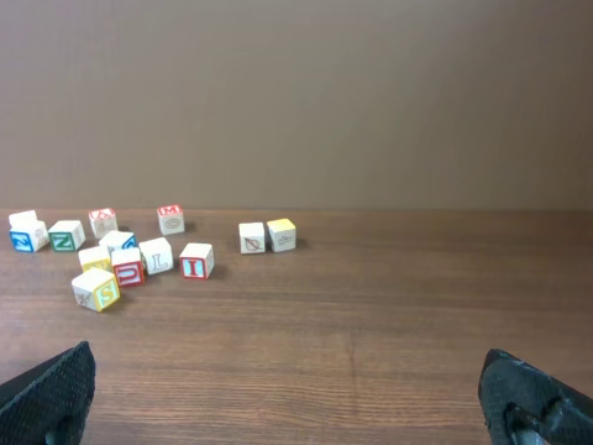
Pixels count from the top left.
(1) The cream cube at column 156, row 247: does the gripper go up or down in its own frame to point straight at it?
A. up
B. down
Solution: B
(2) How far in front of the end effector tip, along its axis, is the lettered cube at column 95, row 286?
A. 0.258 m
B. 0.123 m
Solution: A
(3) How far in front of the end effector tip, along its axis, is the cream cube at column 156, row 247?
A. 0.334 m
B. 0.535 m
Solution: A
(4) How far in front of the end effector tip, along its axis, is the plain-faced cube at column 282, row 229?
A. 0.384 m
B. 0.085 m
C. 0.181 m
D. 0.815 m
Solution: A
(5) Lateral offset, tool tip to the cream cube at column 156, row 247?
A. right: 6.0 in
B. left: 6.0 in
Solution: B
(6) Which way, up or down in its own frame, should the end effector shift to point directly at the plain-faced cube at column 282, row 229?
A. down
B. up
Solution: A
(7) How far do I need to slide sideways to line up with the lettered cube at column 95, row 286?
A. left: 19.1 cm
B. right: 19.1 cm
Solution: A
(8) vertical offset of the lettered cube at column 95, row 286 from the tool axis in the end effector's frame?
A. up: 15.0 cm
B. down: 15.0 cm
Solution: B
